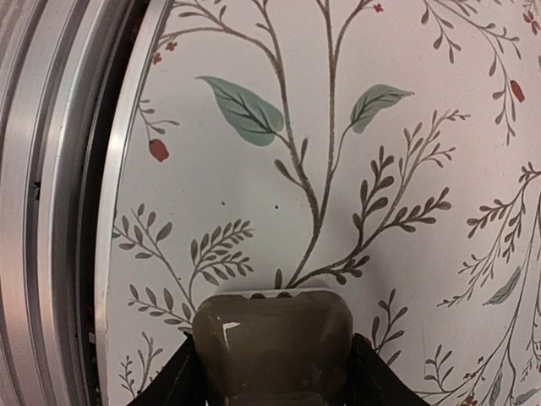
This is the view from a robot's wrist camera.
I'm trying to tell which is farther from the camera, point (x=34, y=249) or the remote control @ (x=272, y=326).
point (x=34, y=249)
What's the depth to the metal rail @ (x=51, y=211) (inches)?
3.7
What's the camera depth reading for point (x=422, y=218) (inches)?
3.8
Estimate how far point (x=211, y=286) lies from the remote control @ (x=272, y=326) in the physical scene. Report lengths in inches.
1.2
